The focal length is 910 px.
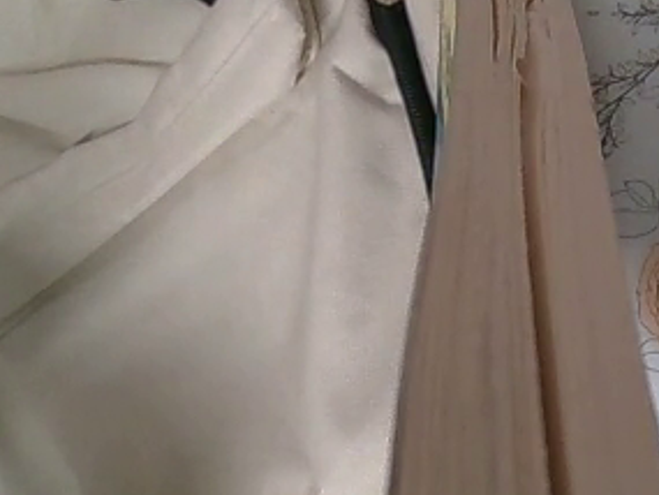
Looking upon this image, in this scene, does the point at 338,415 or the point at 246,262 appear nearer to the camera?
the point at 338,415

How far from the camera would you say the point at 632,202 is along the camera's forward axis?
0.255m

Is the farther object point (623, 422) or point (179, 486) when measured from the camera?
point (179, 486)

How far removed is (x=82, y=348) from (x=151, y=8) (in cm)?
13.2

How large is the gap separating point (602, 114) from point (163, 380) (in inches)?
7.19

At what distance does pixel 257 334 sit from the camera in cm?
30.9

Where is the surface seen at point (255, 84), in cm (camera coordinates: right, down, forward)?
(-2.4, -5.5, 31.7)

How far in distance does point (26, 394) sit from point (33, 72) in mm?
135

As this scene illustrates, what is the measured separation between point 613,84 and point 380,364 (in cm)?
10.8

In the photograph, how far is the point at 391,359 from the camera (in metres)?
0.261

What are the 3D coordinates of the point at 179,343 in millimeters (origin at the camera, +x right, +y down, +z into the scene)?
(-52, 34, 335)

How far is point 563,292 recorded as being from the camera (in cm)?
6.0

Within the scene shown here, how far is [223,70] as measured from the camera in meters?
0.325

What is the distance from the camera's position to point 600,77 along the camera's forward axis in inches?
10.40

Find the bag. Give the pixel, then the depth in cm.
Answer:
(144, 200), 35.3 cm

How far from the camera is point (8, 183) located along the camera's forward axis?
0.401 metres

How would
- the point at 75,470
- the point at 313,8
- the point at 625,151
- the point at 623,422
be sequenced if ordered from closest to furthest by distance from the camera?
the point at 623,422 < the point at 625,151 < the point at 313,8 < the point at 75,470

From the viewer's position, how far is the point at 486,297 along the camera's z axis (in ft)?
0.200
